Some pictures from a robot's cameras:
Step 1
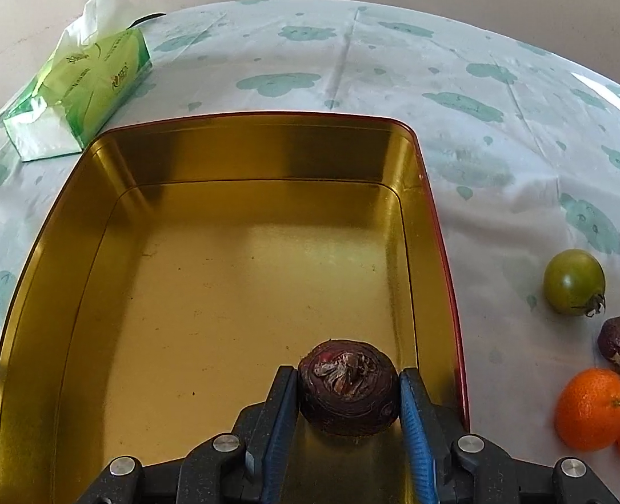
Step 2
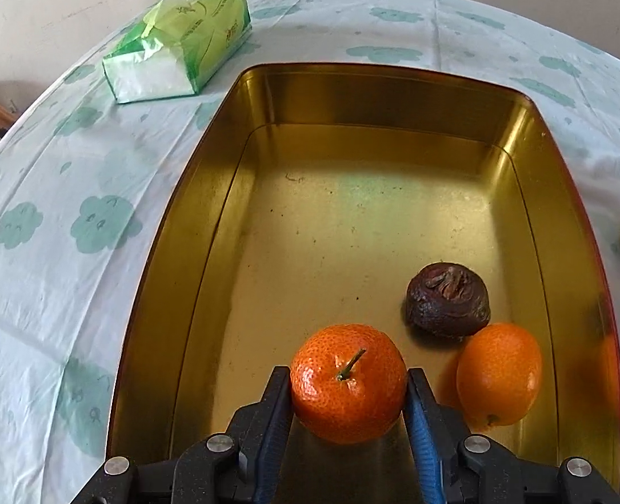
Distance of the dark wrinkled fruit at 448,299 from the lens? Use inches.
~5.3 inches

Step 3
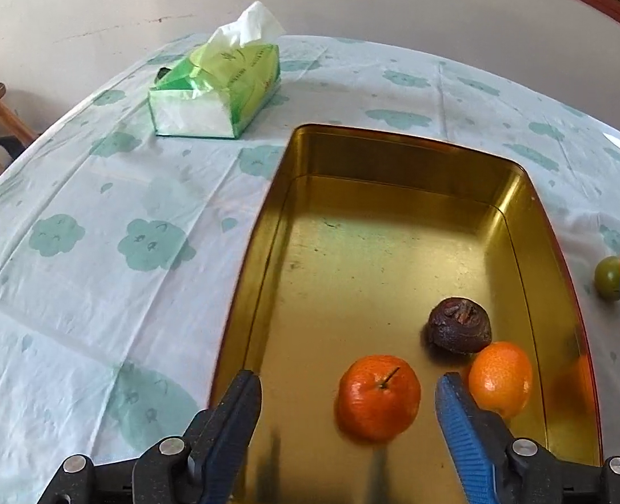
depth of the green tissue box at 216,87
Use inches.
~11.1 inches

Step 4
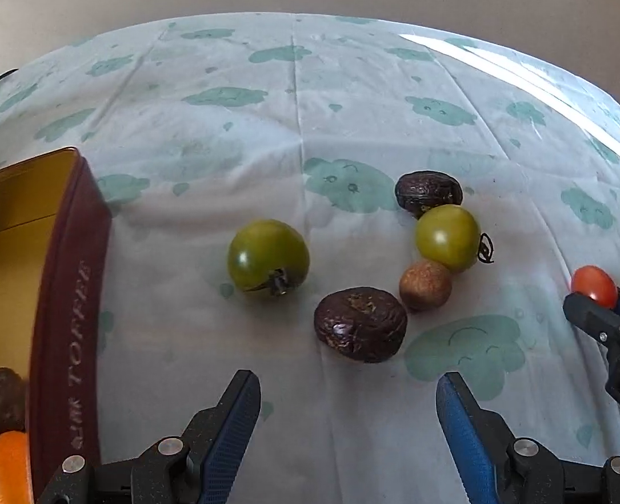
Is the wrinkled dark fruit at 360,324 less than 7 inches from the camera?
yes

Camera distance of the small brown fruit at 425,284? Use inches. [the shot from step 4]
~6.0 inches

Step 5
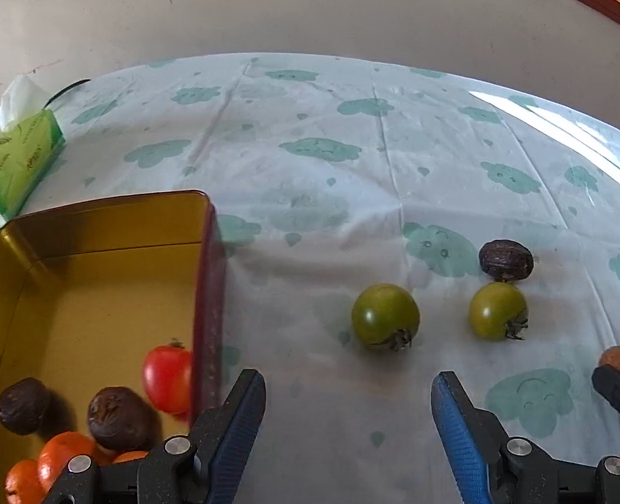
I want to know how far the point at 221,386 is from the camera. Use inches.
~6.8 inches

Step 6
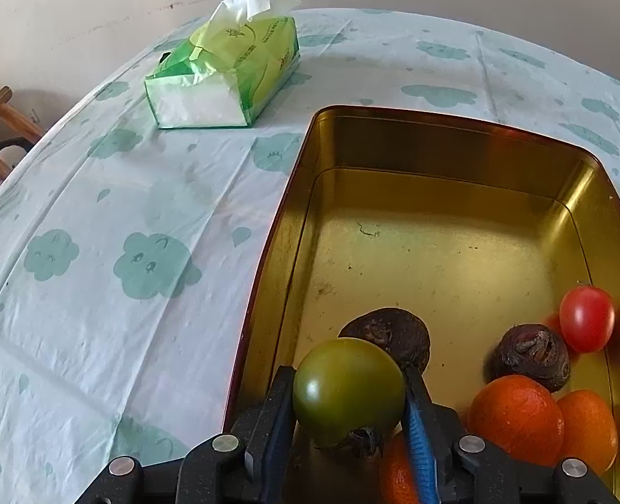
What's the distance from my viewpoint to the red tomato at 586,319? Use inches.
~4.9 inches

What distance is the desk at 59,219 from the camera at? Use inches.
~9.1 inches

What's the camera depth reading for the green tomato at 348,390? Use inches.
~3.5 inches

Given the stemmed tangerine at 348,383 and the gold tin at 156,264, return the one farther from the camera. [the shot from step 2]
the gold tin

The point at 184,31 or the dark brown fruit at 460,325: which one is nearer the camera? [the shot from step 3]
the dark brown fruit at 460,325

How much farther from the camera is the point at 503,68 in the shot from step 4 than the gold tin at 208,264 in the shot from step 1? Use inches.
8.2 inches

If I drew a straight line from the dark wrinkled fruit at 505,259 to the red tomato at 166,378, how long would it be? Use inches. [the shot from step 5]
~8.1 inches

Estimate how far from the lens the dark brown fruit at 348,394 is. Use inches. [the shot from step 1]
~4.1 inches

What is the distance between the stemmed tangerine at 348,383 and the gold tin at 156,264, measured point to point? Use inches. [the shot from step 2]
~3.2 inches

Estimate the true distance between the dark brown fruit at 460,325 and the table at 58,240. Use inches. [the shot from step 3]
~11.7 inches

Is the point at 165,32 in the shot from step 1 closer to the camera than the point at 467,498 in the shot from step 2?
no

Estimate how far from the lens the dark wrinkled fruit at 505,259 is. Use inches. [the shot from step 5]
~7.9 inches

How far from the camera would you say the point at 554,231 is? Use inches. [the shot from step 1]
~7.3 inches

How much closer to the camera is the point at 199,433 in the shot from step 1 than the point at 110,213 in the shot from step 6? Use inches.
3.8 inches

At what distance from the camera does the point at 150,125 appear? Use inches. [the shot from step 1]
~6.5 inches

